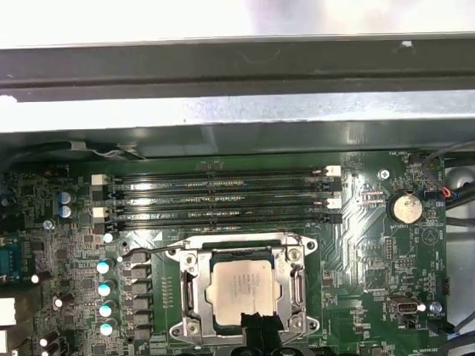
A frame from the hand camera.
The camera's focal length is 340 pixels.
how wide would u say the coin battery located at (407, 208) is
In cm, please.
2.3 cm
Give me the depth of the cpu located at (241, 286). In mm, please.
225 mm
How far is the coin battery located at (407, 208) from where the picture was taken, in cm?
22.8 cm
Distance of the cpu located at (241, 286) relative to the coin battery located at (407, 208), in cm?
12.5 cm
